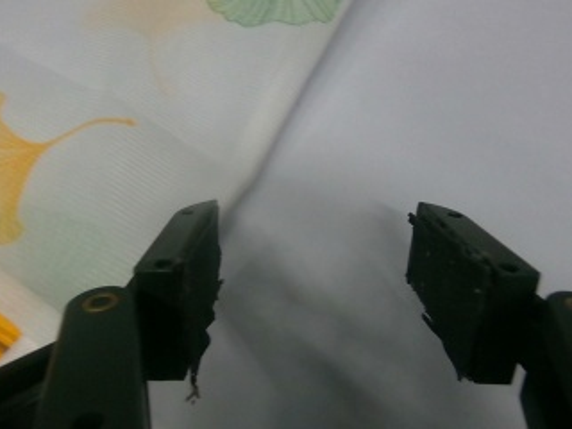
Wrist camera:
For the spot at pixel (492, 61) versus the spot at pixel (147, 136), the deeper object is the spot at pixel (492, 61).
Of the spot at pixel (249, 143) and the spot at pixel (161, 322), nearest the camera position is the spot at pixel (161, 322).
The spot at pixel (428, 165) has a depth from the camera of 14.6 centimetres.
